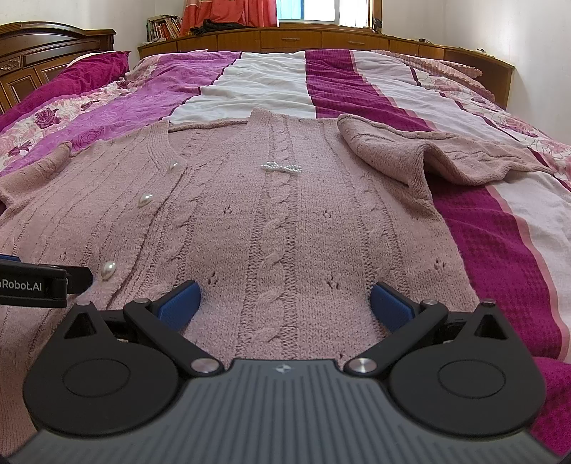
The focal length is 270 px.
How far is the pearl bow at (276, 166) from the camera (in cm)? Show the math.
True span ≈ 3.7 cm
Endpoints: (261, 165), (301, 169)
Span in the image = √((301 - 261)² + (169 - 165)²) = 40 px
Depth = focal length × true span / span in the image = 270 × 3.7 / 40 = 25.0 cm
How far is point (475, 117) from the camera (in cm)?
43.9
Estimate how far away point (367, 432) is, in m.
0.035
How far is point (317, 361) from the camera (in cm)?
5.7
